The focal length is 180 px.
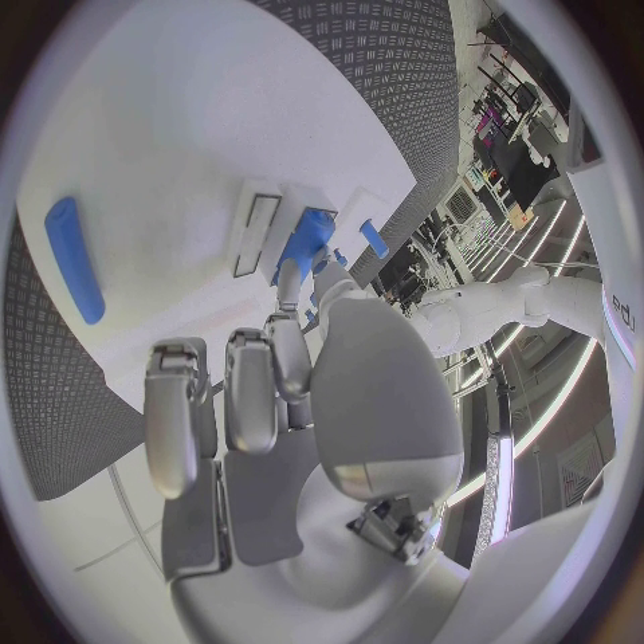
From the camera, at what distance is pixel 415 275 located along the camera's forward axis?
5.037ft

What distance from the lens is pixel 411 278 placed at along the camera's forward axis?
1.569 m

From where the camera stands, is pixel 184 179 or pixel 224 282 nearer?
pixel 184 179

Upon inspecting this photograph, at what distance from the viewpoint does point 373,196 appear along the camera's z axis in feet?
0.622

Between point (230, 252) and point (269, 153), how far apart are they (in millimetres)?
60

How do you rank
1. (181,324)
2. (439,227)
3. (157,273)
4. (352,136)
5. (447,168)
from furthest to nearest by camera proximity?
1. (439,227)
2. (447,168)
3. (181,324)
4. (352,136)
5. (157,273)

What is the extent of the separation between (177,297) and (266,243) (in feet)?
0.238

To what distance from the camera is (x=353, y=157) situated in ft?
0.397

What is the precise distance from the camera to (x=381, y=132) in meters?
0.113

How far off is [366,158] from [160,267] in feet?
0.560

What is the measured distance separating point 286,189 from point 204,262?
0.067 meters

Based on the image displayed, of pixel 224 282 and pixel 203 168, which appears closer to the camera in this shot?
pixel 203 168

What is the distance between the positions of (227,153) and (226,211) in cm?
2.9

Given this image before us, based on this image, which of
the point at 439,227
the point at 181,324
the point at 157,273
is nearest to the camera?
the point at 157,273

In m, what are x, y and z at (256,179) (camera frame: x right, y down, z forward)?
(-0.034, -0.065, 0.088)

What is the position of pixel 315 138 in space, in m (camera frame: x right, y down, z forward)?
(0.000, -0.090, 0.090)

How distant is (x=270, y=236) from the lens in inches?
4.80

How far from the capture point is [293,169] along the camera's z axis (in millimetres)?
99

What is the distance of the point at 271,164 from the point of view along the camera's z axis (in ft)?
0.284

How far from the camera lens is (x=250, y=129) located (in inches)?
2.51

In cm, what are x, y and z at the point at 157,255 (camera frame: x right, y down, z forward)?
(-8.8, -2.9, 7.5)

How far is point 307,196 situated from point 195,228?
0.073 m

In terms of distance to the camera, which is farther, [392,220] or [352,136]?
[392,220]
